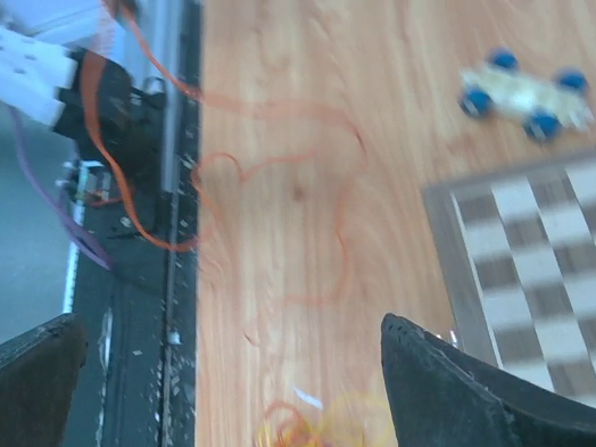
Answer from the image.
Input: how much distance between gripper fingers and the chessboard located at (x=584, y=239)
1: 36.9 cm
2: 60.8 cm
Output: 1: 36.9 cm
